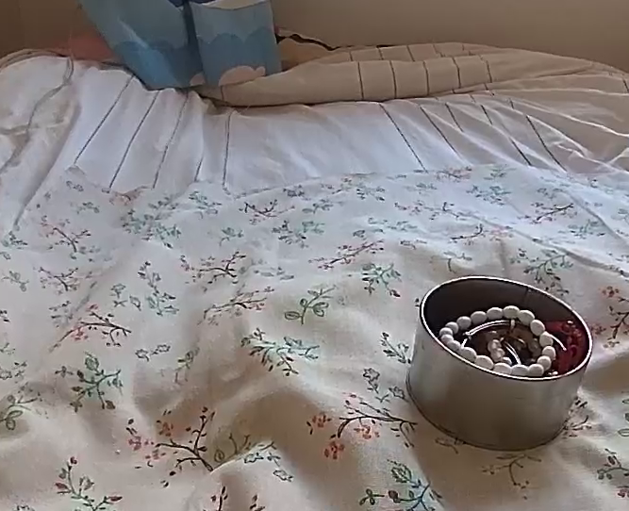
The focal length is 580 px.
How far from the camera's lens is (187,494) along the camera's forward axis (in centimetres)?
25.3

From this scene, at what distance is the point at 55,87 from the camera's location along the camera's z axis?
2.551 ft

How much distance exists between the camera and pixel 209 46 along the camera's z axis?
37.81 inches

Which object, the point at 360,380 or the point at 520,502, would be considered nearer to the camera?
the point at 520,502

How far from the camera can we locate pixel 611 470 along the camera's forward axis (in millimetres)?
252

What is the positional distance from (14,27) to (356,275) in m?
1.114

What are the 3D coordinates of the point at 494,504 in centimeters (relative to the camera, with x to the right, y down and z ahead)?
(8.3, 11.0, 23.8)

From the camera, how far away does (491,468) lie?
259 mm

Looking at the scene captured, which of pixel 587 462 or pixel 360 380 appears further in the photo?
pixel 360 380

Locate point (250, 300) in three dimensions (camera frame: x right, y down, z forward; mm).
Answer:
(-42, 29, 383)

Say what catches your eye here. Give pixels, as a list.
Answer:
- white bead bracelet [500,338]

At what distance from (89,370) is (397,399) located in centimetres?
18.4

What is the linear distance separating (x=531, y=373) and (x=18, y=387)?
0.947ft

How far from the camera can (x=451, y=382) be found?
28.2cm

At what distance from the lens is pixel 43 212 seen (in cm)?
57.8

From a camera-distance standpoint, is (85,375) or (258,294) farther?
(258,294)

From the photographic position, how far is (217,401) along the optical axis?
1.044ft

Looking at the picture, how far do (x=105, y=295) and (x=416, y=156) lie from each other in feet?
1.467
